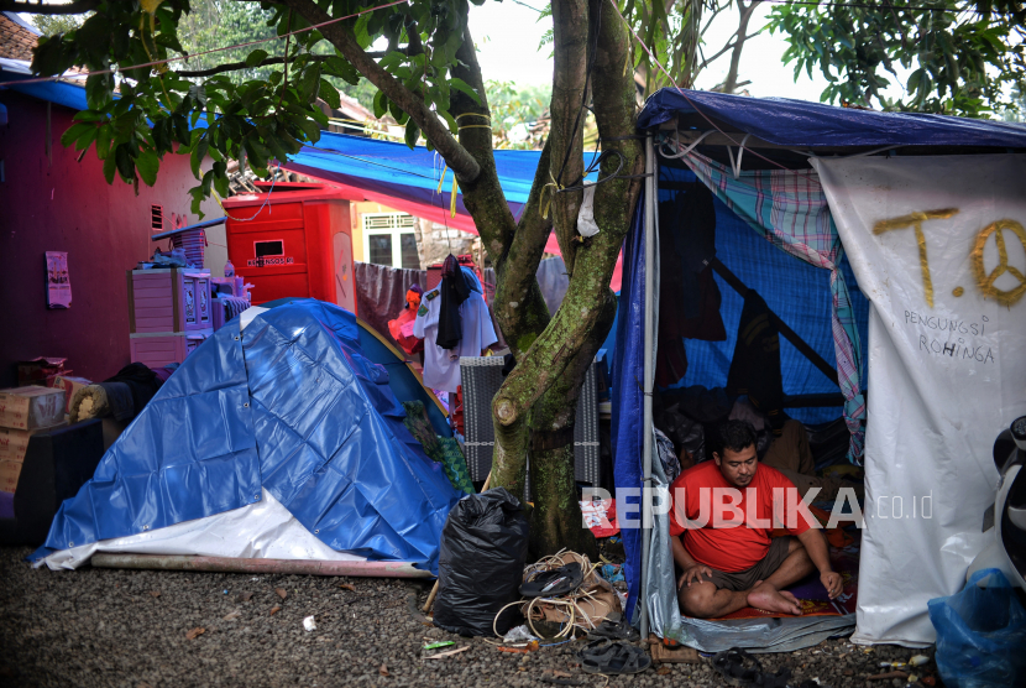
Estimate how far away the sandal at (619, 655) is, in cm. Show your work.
Endpoints: (579, 657), (650, 657)
Actual span ≈ 32.2 cm
Apparent span = 650 − 579 = 71 px
Focal length ≈ 700 px
Distance from the camera = focal length × actual span ÷ apparent span = 700 × 32.2 ÷ 71 = 317.5 cm
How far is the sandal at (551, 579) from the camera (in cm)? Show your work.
Endpoints: (519, 592), (582, 573)
Actual span ≈ 34.0 cm
Apparent span = √((582 − 519)² + (592 − 573)²) = 66 px
Distance from the camera = focal length × actual span ÷ apparent span = 700 × 34.0 ÷ 66 = 360.6 cm
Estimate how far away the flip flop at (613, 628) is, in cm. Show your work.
Endpoints: (587, 634), (639, 634)
Actual span ≈ 25.3 cm
Apparent span = 639 − 587 = 52 px
Distance from the camera = focal length × actual span ÷ apparent span = 700 × 25.3 ÷ 52 = 340.6 cm
